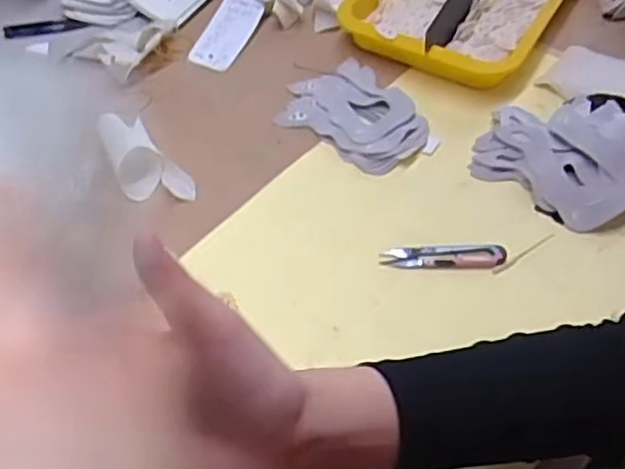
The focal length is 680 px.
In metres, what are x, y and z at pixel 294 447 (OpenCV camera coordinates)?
(-0.008, 0.095, 0.303)

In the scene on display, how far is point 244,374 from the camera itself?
291mm

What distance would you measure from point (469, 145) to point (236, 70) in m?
0.26

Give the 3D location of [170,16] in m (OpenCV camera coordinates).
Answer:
(-0.166, -0.255, 0.783)

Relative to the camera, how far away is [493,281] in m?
0.56

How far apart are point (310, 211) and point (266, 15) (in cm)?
28.5

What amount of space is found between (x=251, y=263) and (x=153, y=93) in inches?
9.62

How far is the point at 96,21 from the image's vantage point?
787mm

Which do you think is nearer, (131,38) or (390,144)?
(390,144)

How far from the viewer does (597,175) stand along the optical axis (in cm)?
58.9

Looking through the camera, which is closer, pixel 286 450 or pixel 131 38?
pixel 286 450

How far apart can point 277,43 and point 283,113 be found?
115 mm

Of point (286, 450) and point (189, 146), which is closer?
point (286, 450)

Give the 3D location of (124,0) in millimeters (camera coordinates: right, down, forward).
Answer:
(-220, -274, 780)

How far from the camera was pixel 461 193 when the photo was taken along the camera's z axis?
0.62m

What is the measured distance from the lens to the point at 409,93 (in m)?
0.68

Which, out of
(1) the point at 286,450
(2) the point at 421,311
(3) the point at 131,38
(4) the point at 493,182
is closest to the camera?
(1) the point at 286,450

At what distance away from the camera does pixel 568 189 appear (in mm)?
594

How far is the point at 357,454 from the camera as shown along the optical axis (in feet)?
1.09

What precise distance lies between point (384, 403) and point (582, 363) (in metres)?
0.14

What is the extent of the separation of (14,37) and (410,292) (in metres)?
0.55

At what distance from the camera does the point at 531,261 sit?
567mm

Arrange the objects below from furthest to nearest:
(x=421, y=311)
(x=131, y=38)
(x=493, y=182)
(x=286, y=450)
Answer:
(x=131, y=38) > (x=493, y=182) > (x=421, y=311) > (x=286, y=450)
